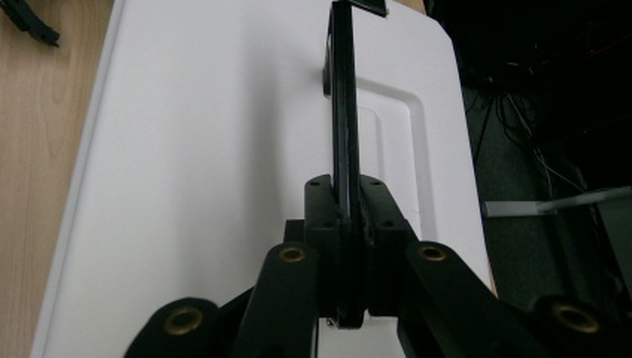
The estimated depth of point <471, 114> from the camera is 158 cm.
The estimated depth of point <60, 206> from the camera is 26 cm.
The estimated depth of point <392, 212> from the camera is 8 cm.
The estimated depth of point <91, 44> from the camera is 30 cm.
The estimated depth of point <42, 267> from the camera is 24 cm.
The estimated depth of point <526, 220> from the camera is 154 cm.
